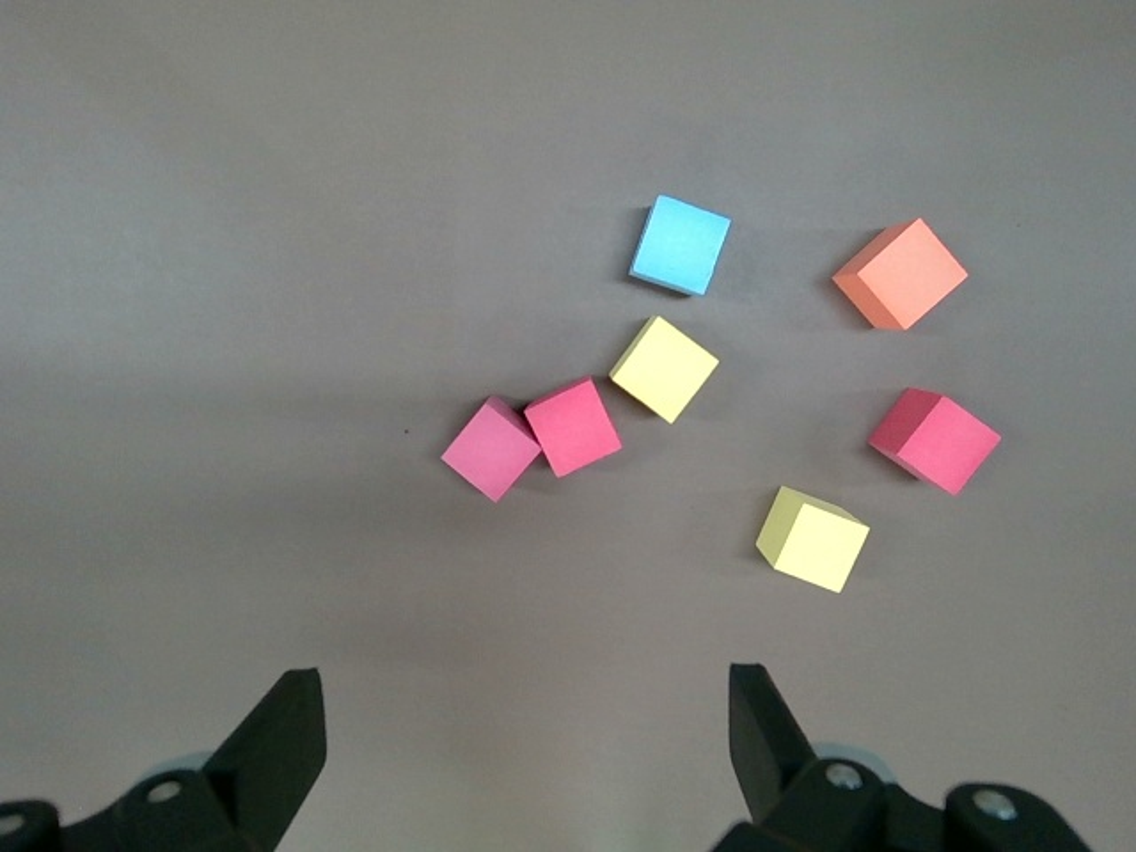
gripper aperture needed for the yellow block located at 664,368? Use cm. 6.4 cm
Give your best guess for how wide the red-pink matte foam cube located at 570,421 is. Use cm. 5.8 cm
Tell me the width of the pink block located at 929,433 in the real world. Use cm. 8.3 cm
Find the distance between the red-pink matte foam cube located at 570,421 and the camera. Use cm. 55.2 cm
